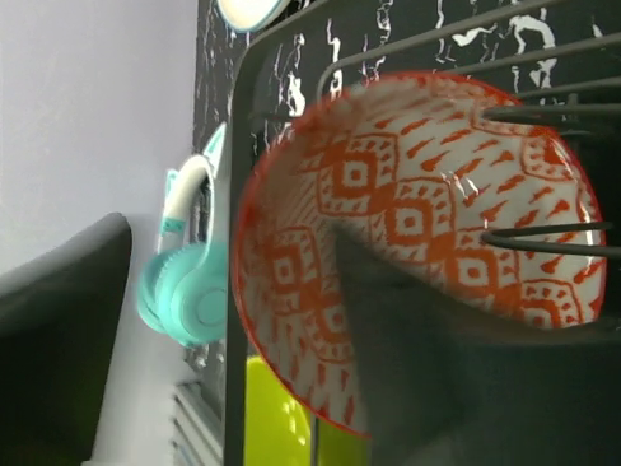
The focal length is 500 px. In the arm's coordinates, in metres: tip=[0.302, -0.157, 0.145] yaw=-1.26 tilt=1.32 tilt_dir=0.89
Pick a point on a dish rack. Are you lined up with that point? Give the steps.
Dish rack: at (583, 115)
Going straight down, the gripper lands at: (251, 229)
Error right in the image: about 0.023 m
Error up in the image: about 0.043 m
Image right, in the arm's axes = (cos(yaw), sin(yaw)) = (cos(-1.26), sin(-1.26)) = (0.306, -0.952)
Image up, in the arm's axes = (-sin(yaw), cos(yaw)) = (0.952, 0.306)
Move = error right * image right + error up * image up = 0.023 * (0.306, -0.952) + 0.043 * (0.952, 0.306) = (0.048, -0.009) m
New position = tip + move = (0.302, -0.157) + (0.048, -0.009) = (0.350, -0.166) m
Length of the move = sqrt(0.048^2 + (-0.009)^2) = 0.049 m
Lined up (within 0.02 m)? 0.049 >= 0.02, so no
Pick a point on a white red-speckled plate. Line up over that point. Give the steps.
White red-speckled plate: at (398, 159)
Going straight down, the gripper lands at: (251, 229)
Error right in the image: about -0.008 m (measured in the arm's xy plane; from this camera angle, the point appears right of the landing spot)
Error up in the image: about 0.026 m
Image right, in the arm's axes = (cos(yaw), sin(yaw)) = (cos(-1.26), sin(-1.26)) = (0.306, -0.952)
Image up, in the arm's axes = (-sin(yaw), cos(yaw)) = (0.952, 0.306)
Move = error right * image right + error up * image up = -0.008 * (0.306, -0.952) + 0.026 * (0.952, 0.306) = (0.022, 0.016) m
New position = tip + move = (0.302, -0.157) + (0.022, 0.016) = (0.324, -0.141) m
Length of the move = sqrt(0.022^2 + 0.016^2) = 0.027 m
Lined up already (within 0.02 m)? 0.027 >= 0.02, so no
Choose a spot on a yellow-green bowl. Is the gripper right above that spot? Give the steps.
Yellow-green bowl: at (278, 422)
Going straight down, the gripper lands at: (251, 229)
Error right in the image: about -0.149 m (measured in the arm's xy plane; from this camera angle, the point appears right of the landing spot)
Error up in the image: about -0.132 m
Image right, in the arm's axes = (cos(yaw), sin(yaw)) = (cos(-1.26), sin(-1.26)) = (0.306, -0.952)
Image up, in the arm's axes = (-sin(yaw), cos(yaw)) = (0.952, 0.306)
Move = error right * image right + error up * image up = -0.149 * (0.306, -0.952) + (-0.132) * (0.952, 0.306) = (-0.171, 0.101) m
New position = tip + move = (0.302, -0.157) + (-0.171, 0.101) = (0.131, -0.056) m
Length of the move = sqrt((-0.171)^2 + 0.101^2) = 0.199 m
Lined up (within 0.02 m)? 0.199 >= 0.02, so no
